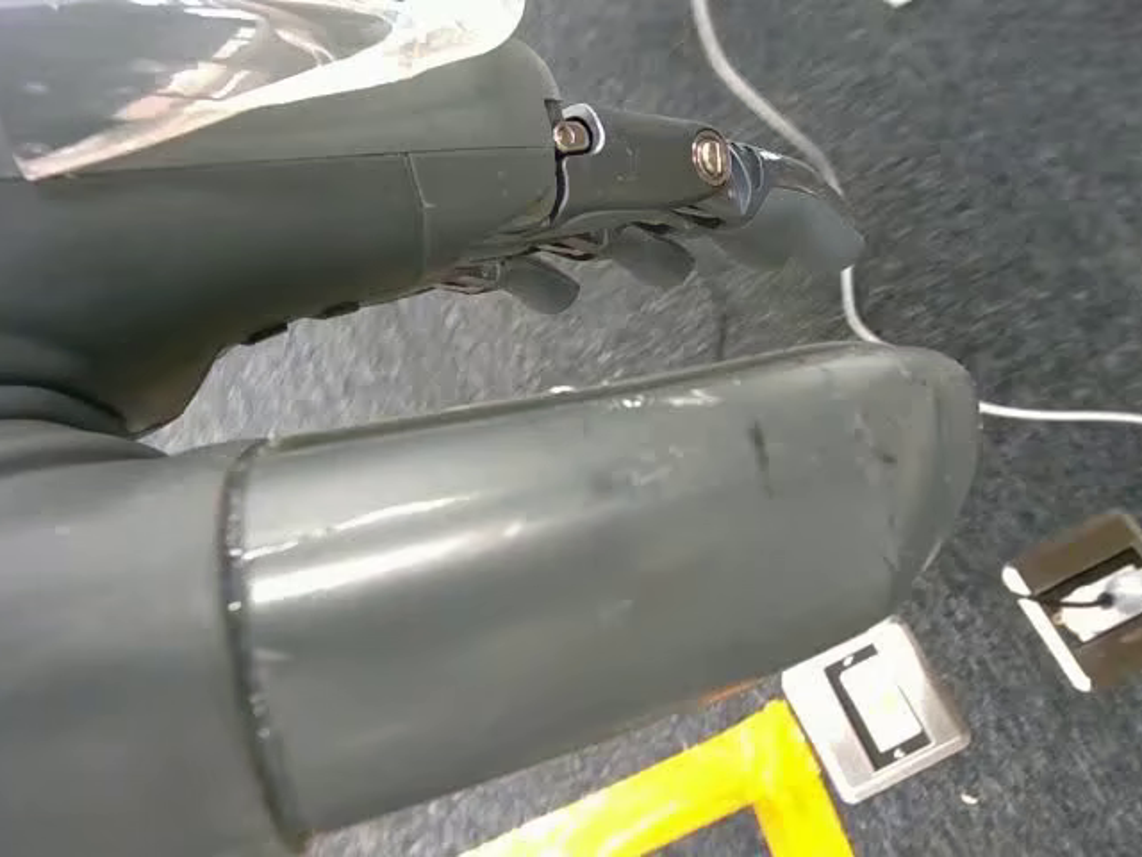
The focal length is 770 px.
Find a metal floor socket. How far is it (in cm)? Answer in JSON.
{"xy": [878, 715], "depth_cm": 64.6}
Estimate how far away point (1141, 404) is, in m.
0.691
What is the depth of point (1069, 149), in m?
0.812
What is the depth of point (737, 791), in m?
0.647
